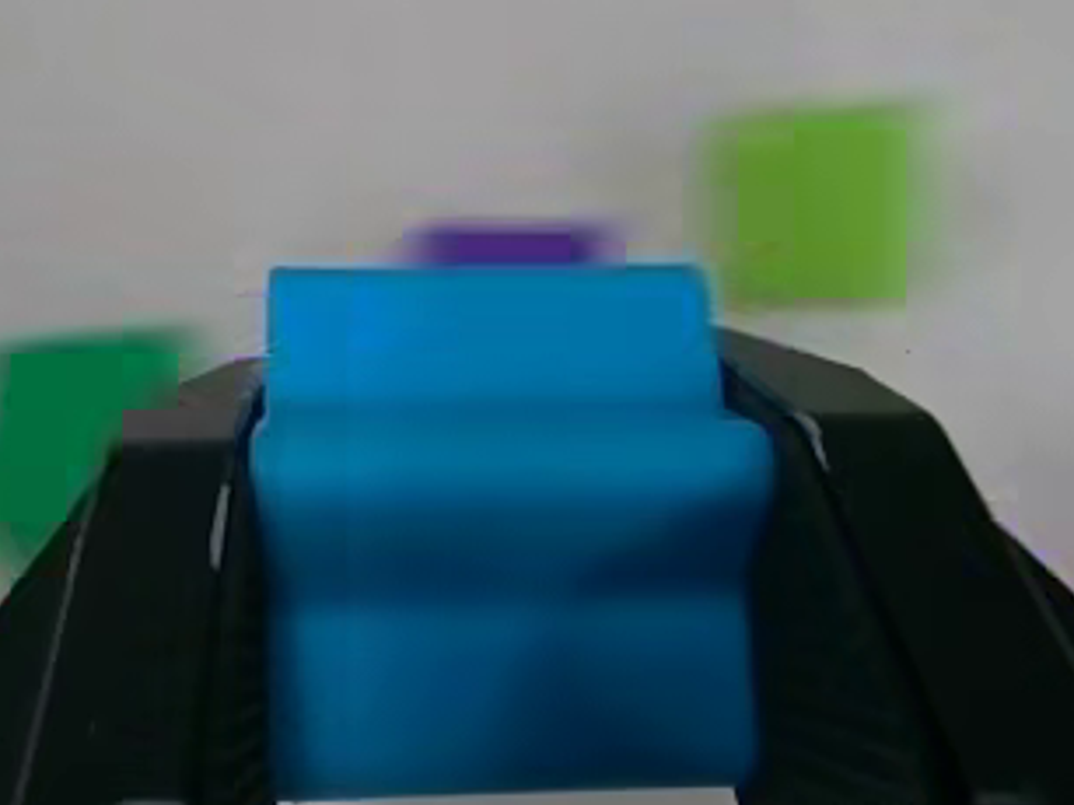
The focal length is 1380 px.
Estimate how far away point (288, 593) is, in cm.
7.7
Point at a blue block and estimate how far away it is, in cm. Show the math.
Pixel: (512, 526)
Edges: (509, 266), (521, 790)
Apparent span = sqrt((521 - 509)^2 + (790 - 266)^2) = 524 px
Real span ≈ 3.0 cm
Distance from the camera = focal length * real span / apparent span = 1380 * 3.0 / 524 = 7.9 cm
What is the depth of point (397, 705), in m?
0.07
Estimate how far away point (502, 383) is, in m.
0.08
